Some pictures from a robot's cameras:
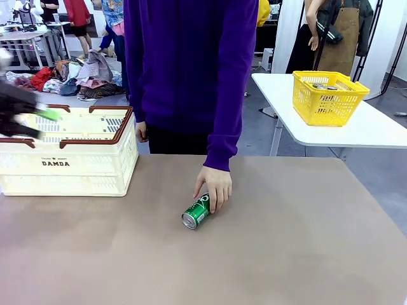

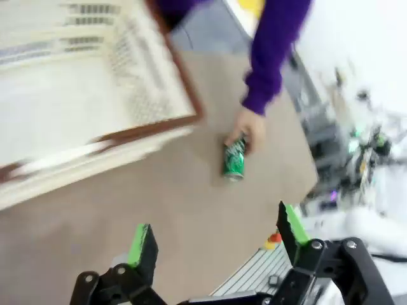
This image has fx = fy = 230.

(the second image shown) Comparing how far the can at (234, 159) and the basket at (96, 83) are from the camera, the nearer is the basket.
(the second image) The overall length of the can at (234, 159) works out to 93 millimeters.
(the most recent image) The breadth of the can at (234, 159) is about 48 millimeters.
